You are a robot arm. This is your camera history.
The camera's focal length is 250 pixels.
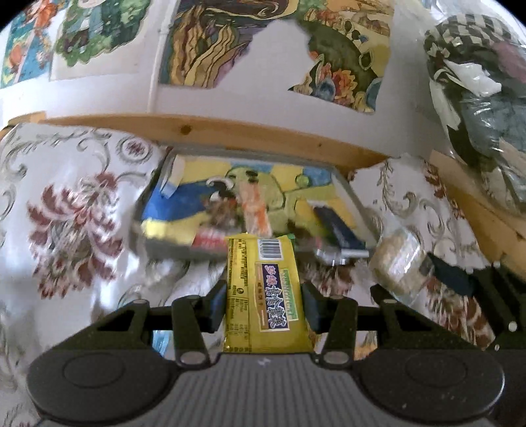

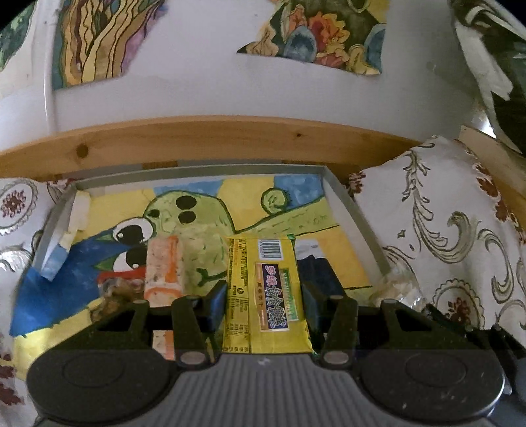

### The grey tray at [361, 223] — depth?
10.0 inches

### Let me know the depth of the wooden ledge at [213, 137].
10.8 inches

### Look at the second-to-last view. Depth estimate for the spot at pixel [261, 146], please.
19.0 inches

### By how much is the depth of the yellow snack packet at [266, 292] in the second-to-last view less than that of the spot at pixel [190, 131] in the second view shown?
5.0 inches

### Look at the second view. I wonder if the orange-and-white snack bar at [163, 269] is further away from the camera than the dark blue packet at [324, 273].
no

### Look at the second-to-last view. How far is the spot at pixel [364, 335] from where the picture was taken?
11.7 inches

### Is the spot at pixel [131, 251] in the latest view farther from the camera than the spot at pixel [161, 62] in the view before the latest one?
no

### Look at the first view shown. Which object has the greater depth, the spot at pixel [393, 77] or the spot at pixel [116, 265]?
the spot at pixel [393, 77]

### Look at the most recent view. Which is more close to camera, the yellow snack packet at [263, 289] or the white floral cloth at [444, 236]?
the yellow snack packet

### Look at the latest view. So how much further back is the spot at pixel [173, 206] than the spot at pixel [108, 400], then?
9.3 inches

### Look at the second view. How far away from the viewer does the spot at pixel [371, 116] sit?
14.3 inches

